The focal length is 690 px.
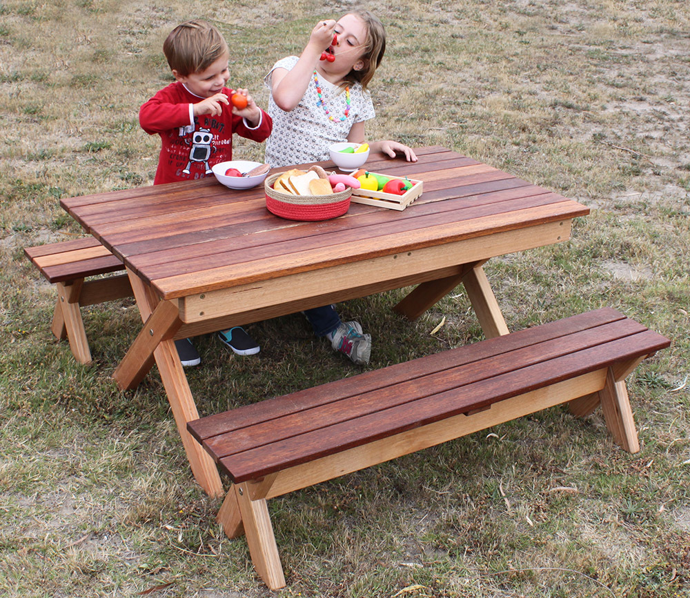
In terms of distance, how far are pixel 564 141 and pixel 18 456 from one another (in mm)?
5529

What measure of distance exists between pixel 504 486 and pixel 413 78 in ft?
22.6

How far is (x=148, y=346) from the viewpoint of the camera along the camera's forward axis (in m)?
2.55

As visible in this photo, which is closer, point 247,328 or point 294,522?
point 294,522

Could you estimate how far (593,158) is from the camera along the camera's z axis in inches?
242

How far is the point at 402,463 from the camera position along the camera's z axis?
8.74 ft

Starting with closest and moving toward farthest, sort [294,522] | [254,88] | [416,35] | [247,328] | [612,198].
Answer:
[294,522], [247,328], [612,198], [254,88], [416,35]

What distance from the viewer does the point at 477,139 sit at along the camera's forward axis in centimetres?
644

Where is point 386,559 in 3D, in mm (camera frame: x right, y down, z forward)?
(135, 854, 2250)

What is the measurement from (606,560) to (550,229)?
1188 mm

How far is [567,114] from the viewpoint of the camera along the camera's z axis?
7.42 metres

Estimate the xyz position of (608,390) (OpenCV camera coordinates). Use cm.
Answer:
(105, 36, 273)

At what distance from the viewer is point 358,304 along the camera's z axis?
12.3 feet

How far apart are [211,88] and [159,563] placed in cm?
188

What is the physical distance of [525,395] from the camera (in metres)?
2.42

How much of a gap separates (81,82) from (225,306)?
672cm

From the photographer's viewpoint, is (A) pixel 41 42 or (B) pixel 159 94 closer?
(B) pixel 159 94

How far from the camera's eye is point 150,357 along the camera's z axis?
2.61 m

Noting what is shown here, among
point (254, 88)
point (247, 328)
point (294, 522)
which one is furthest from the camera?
point (254, 88)

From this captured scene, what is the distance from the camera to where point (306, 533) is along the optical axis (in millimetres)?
2303

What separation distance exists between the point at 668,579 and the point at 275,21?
1073cm

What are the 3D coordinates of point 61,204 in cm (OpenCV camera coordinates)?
(-107, -36, 260)

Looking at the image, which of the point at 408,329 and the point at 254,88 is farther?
the point at 254,88
